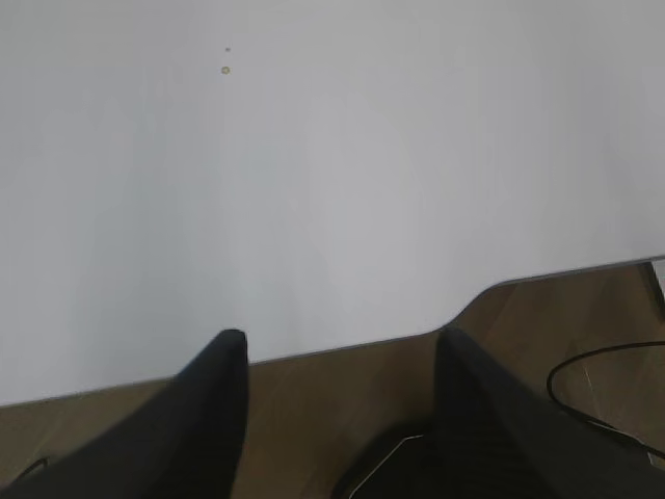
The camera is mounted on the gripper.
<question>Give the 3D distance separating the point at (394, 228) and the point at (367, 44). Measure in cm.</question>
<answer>14.7 centimetres.</answer>
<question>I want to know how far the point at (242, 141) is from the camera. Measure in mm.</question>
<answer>360 millimetres.</answer>
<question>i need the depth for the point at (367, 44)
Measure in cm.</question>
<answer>38.8 centimetres.</answer>
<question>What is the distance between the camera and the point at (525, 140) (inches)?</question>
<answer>14.5 inches.</answer>
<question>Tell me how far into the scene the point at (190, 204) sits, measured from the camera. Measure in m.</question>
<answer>0.345 metres.</answer>
